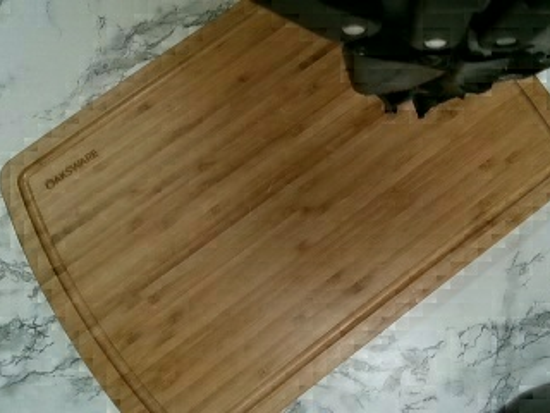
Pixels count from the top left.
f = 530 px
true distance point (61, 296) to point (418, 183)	29.6 centimetres
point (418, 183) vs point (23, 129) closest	Point (418, 183)
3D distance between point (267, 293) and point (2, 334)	21.2 centimetres
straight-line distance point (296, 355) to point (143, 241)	15.1 centimetres
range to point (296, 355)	40.4 centimetres
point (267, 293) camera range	41.4 centimetres
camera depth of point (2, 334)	43.6 centimetres
